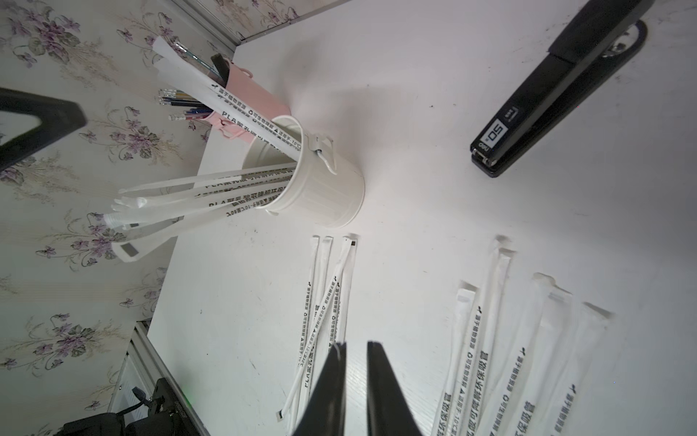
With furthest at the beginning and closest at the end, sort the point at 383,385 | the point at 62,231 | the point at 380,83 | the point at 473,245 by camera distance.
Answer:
the point at 62,231
the point at 380,83
the point at 473,245
the point at 383,385

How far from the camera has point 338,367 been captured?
0.259ft

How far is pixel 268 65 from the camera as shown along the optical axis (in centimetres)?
52.3

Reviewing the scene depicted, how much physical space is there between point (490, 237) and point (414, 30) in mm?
274

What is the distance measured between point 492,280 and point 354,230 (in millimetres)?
159

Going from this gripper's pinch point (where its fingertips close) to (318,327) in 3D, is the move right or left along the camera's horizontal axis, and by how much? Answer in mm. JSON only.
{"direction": "left", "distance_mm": 41}

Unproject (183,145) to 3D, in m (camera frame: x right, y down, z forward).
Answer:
(-0.440, -0.172, 0.641)

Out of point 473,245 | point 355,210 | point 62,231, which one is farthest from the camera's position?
point 62,231

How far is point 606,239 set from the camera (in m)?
0.185

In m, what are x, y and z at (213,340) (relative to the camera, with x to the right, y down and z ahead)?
(-0.242, 0.204, 0.430)

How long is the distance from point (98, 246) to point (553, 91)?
822 mm

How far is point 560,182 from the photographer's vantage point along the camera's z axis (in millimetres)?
208

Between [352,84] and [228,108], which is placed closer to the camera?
[228,108]

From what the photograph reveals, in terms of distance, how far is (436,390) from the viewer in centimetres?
22.8

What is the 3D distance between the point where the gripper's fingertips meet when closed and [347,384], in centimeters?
22.1

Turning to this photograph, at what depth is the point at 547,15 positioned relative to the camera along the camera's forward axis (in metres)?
0.241

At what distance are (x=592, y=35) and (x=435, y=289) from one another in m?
0.218

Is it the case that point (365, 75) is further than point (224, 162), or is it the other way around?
point (224, 162)

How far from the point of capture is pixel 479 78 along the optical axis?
26.6cm

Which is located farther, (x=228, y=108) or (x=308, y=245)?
(x=308, y=245)

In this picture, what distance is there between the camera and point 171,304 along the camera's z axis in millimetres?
541

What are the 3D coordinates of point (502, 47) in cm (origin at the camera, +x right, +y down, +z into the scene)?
(16.0, -16.7, 25.9)

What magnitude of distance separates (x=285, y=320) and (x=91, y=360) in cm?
58.6

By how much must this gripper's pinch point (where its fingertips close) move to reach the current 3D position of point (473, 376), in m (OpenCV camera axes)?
(0.106, 0.079, 0.117)

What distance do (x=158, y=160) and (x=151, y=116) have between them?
0.097m

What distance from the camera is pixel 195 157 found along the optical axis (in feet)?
2.190

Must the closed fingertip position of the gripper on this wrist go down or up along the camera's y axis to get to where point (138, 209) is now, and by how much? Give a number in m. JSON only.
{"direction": "up", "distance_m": 0.056}
